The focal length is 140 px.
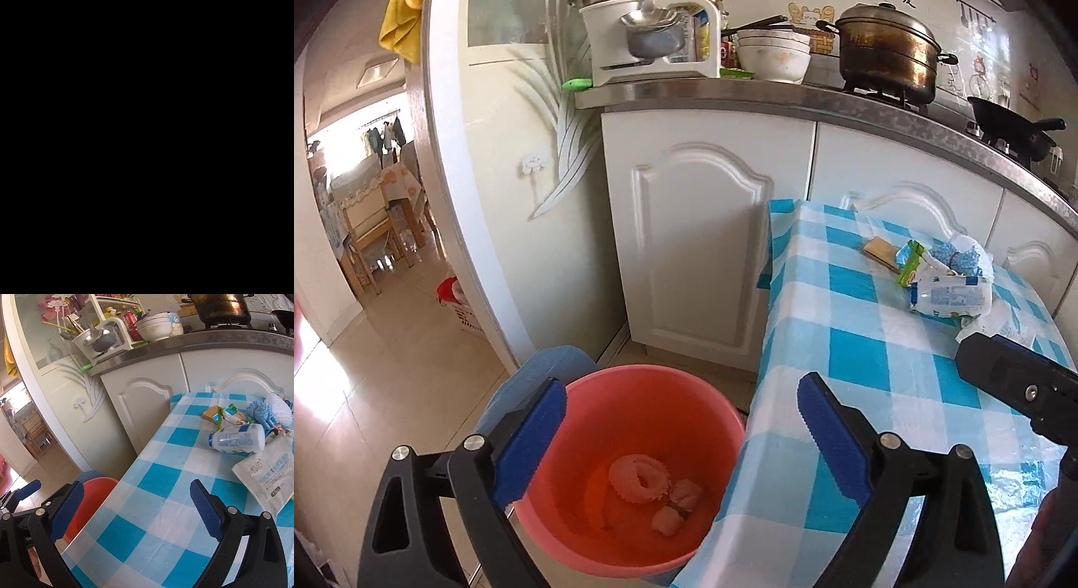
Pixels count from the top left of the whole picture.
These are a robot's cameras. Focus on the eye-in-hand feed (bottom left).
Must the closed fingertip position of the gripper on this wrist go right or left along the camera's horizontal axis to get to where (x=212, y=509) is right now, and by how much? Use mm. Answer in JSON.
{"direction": "right", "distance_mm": 49}

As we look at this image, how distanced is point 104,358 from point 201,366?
402 mm

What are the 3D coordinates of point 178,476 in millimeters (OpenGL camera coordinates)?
(50, -56, -211)

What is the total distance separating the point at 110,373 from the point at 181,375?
1.035 feet

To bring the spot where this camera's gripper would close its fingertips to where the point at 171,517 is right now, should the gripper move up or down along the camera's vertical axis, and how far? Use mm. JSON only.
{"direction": "down", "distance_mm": 62}

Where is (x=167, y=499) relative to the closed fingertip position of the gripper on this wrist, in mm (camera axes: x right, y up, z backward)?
(37, -44, -58)

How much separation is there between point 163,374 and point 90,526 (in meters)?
0.485

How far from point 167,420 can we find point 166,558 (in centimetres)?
30.3

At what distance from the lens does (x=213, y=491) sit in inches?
6.78

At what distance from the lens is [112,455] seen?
2.749 ft

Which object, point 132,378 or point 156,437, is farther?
point 132,378

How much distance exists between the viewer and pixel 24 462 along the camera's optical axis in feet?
5.518

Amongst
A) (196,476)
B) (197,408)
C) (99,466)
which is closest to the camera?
(196,476)

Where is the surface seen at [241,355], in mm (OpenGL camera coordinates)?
(274, 246, -273)

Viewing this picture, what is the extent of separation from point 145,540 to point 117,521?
0.054 metres

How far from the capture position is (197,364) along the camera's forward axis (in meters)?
0.370

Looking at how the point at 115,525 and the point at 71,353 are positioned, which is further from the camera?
the point at 71,353

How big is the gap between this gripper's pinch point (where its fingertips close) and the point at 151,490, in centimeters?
8.8

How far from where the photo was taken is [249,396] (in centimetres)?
32.9

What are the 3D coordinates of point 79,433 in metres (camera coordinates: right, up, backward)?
(-0.335, 0.038, -0.634)

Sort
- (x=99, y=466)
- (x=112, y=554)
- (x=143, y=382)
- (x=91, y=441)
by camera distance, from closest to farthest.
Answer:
(x=112, y=554) → (x=143, y=382) → (x=91, y=441) → (x=99, y=466)

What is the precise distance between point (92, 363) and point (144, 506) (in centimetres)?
62.5

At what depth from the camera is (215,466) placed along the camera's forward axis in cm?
20.1

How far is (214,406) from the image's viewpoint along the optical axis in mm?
317

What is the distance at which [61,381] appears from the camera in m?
0.516

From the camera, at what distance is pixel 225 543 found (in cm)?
4.4

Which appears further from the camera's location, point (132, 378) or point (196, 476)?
point (132, 378)
